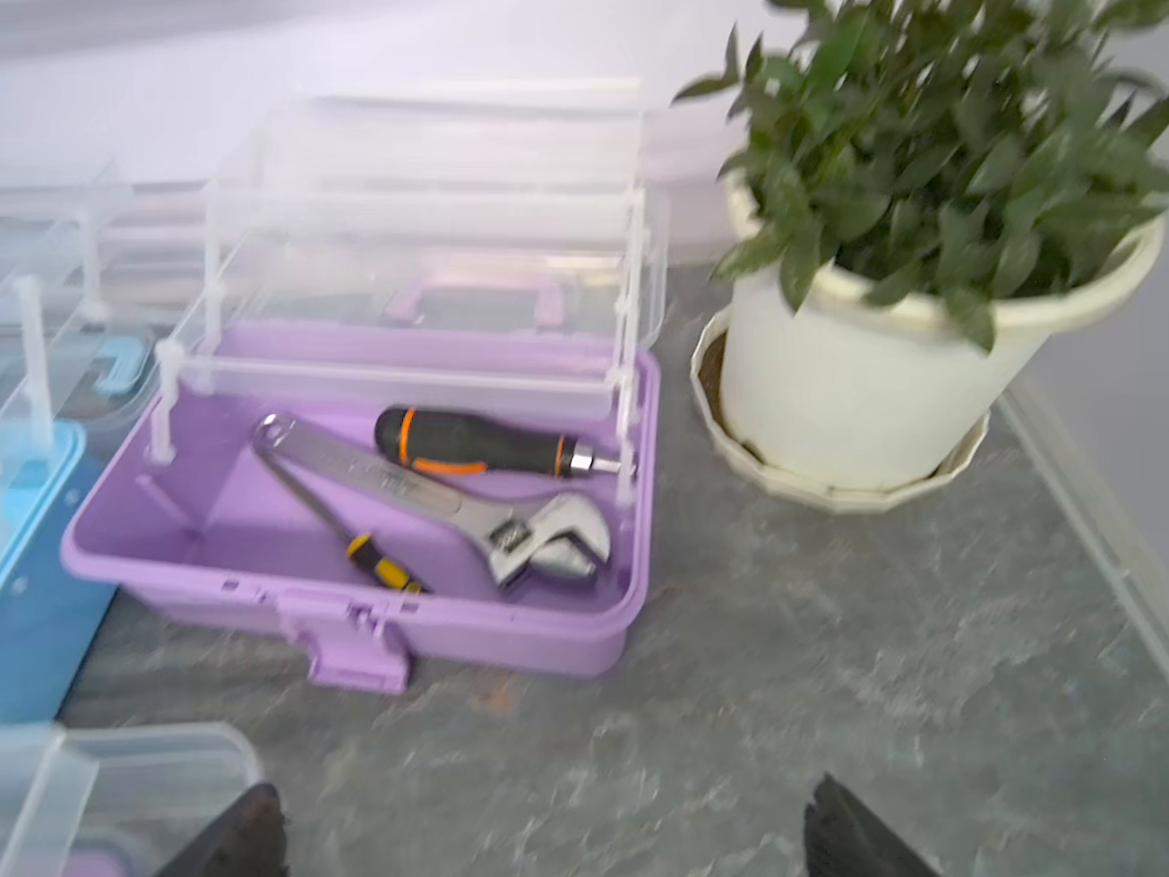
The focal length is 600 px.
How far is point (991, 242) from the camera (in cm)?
21.5
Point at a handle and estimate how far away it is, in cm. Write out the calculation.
Position in the image: (438, 441)
Opposite edges: (375, 434), (570, 457)
Span in the image = sqrt((570 - 375)^2 + (457 - 434)^2) = 196 px
Actual span ≈ 11.6 cm
Distance from the camera = focal length * actual span / span in the image = 600 * 11.6 / 196 = 35.5 cm
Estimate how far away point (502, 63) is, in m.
0.37
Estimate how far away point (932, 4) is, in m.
0.23
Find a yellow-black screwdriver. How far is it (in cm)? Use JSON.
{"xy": [366, 556], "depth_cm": 33.4}
